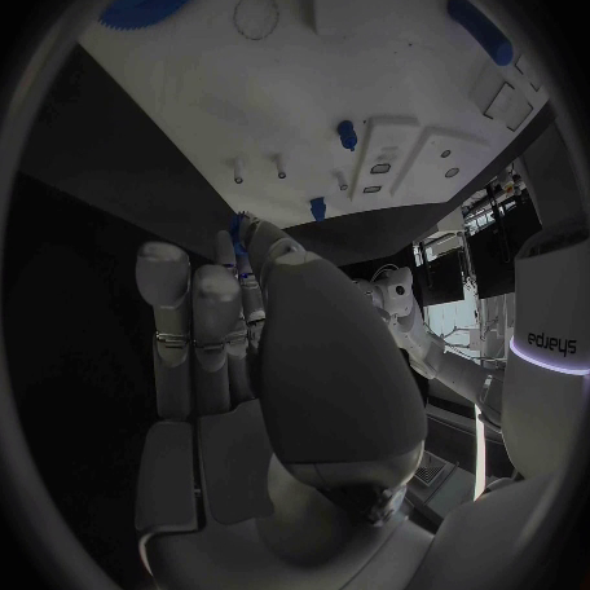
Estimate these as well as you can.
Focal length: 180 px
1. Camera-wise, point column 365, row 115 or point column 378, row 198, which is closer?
point column 365, row 115
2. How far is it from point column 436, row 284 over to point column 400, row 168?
approx. 160.5 centimeters
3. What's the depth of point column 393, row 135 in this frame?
approx. 12.0 centimeters
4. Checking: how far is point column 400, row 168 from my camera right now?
approx. 17.2 centimeters
